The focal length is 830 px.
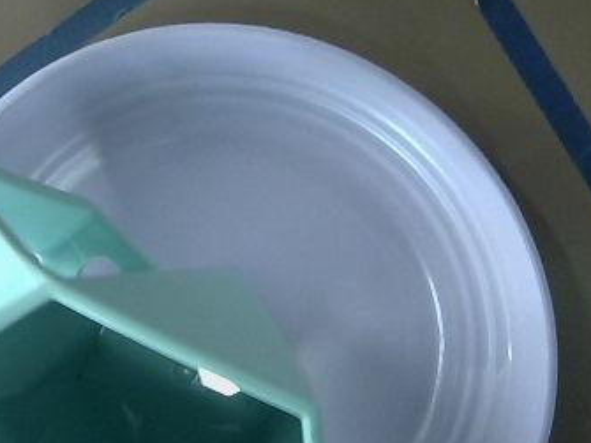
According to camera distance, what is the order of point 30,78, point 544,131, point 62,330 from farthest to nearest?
point 544,131
point 30,78
point 62,330

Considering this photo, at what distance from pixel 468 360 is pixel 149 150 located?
123mm

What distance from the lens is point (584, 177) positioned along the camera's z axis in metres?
0.263

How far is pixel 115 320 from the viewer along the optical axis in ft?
0.477

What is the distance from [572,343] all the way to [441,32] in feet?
0.358

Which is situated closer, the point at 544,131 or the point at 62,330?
the point at 62,330

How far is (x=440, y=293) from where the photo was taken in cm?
26.6

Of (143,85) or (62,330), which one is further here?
(143,85)

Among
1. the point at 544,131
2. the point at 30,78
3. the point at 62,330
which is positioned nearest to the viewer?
the point at 62,330

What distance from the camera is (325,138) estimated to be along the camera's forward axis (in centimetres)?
25.6

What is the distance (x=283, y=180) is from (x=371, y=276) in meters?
0.042

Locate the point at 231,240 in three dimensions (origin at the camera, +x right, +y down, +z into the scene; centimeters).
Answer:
(-2.1, 0.6, 27.0)

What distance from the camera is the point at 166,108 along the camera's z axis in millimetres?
256

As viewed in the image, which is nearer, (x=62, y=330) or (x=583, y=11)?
(x=62, y=330)

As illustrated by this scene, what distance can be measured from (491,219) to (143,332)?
0.460ft

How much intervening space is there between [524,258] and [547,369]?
0.035 metres

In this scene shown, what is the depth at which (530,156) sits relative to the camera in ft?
0.863

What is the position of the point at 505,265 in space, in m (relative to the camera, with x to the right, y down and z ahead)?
(0.064, 0.014, 0.257)

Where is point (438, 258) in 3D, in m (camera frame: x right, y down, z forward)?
(0.045, 0.012, 0.263)

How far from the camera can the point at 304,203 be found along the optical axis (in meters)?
0.266

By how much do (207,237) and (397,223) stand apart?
0.203 feet

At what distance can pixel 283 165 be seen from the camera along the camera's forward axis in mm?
262

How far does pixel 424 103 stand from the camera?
24.2 cm
